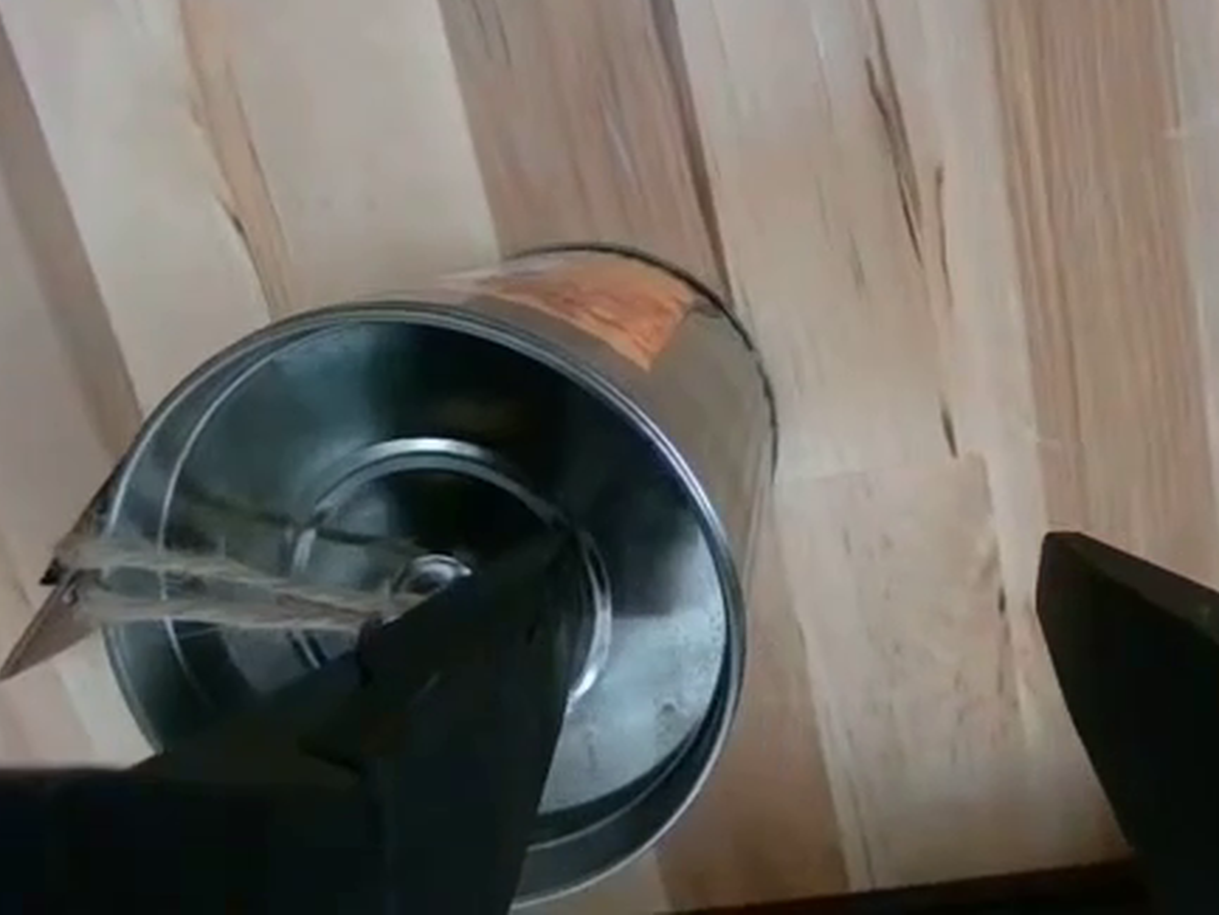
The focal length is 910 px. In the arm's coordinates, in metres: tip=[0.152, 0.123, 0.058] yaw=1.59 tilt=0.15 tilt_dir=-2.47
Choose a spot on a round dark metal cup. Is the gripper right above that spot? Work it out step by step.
Round dark metal cup: at (499, 406)
Spot straight below the gripper: (825, 416)
Gap right in the image ≈ -0.040 m
Gap up in the image ≈ 0.018 m
Image right, in the arm's axes = (cos(yaw), sin(yaw)) = (cos(1.59), sin(1.59)) = (-0.019, 1.000)
Image up, in the arm's axes = (-sin(yaw), cos(yaw)) = (-1.000, -0.019)
Move = gap right · image right + gap up · image up = -0.040 · (-0.019, 1.000) + 0.018 · (-1.000, -0.019) = (-0.017, -0.040) m
Target = tip + move = (0.152, 0.123) + (-0.017, -0.040) = (0.135, 0.083) m
Length of the move = √((-0.017)² + (-0.040)²) = 0.043 m
Lined up (within 0.02 m)? 0.043 ≥ 0.02, so no
